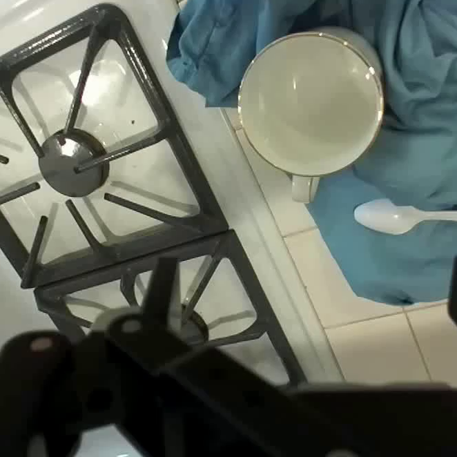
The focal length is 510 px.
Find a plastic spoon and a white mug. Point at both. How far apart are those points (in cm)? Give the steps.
Plastic spoon: pixel (387, 217), depth ≈ 42.1 cm
White mug: pixel (310, 92), depth ≈ 31.8 cm
Difference across the image ≈ 11.4 cm
Depth difference = 42.1 - 31.8 = 10.3 cm
Straight-line distance = √(difference across the image² + depth difference²) = √(11.4² + 10.3²) = 15.4 cm
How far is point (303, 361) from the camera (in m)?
0.56
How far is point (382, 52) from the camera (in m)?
0.34
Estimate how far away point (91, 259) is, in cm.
56.6
